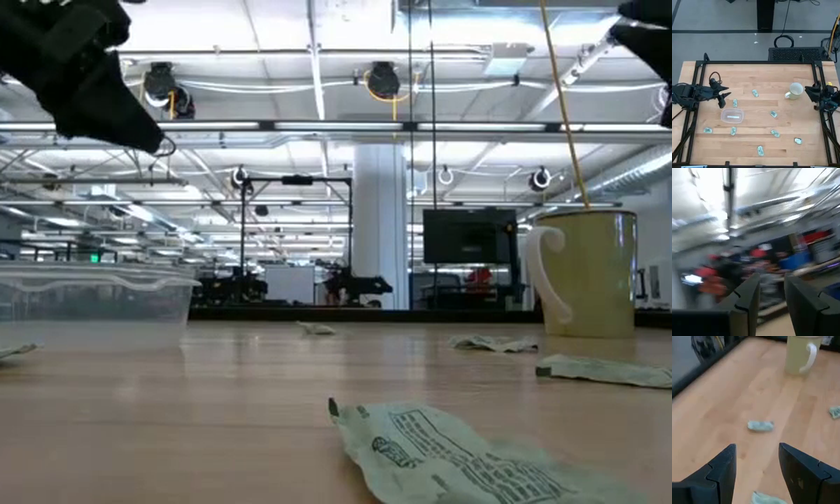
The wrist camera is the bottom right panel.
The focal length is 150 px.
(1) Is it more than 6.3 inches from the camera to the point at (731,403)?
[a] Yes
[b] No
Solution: [a] Yes
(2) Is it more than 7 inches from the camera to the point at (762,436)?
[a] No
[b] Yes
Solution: [b] Yes
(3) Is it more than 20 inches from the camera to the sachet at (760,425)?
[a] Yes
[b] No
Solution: [b] No
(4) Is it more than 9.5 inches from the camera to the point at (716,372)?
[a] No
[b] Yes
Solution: [b] Yes
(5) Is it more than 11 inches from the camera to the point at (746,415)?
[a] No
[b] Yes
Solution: [b] Yes
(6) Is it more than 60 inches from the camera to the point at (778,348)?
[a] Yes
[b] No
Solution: [b] No
